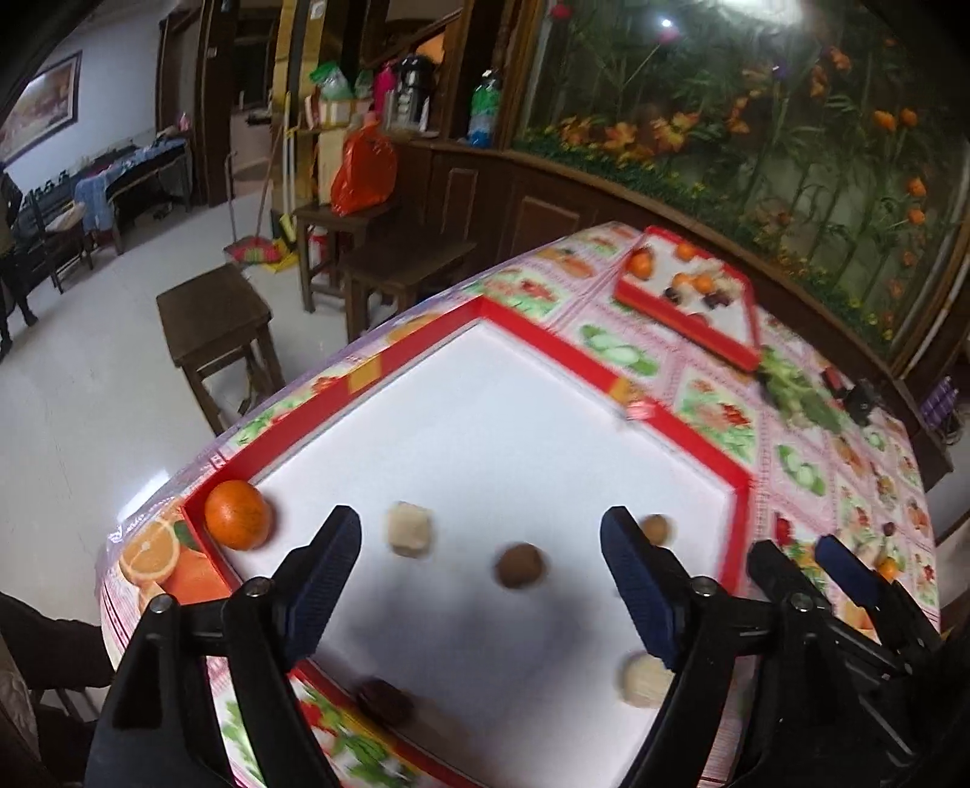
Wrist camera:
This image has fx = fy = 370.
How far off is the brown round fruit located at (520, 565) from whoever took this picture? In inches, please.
6.4 in
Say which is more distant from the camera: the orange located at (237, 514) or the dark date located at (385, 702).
the orange
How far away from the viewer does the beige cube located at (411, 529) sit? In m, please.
0.169 m
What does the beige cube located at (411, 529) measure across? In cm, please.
2.3 cm
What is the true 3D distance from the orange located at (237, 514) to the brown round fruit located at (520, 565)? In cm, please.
13.3 cm
